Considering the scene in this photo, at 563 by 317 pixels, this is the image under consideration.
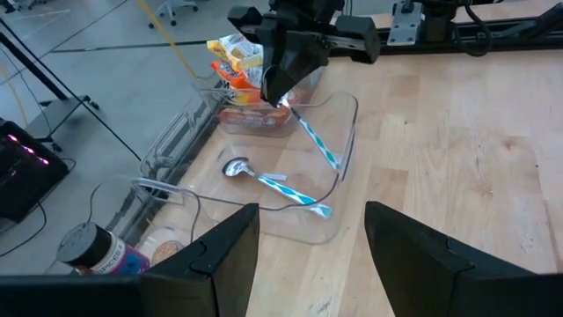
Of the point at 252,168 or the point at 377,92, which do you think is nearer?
the point at 252,168

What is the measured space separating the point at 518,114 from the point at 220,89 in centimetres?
43.2

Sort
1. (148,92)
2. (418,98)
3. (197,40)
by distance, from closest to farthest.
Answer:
1. (418,98)
2. (148,92)
3. (197,40)

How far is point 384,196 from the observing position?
0.363 meters

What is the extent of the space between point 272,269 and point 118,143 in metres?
2.223

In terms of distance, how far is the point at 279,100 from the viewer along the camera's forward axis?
325 mm

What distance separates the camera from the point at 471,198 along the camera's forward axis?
0.333m

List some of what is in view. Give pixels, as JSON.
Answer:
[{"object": "clear bin", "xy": [349, 123]}, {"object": "blue-and-white striped handle", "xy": [316, 139]}]

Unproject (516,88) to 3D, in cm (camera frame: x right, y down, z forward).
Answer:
(34.8, -10.9, 42.1)

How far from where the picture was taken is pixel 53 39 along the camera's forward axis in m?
3.928

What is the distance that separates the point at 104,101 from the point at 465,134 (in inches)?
119.62

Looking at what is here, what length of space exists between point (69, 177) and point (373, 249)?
2497 mm

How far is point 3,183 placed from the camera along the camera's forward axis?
70.60 inches

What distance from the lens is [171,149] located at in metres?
0.466

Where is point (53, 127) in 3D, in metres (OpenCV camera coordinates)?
(-1.901, -0.281, 2.323)

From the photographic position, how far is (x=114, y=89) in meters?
2.777

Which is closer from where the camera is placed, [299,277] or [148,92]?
[299,277]

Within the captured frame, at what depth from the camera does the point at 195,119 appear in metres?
0.514
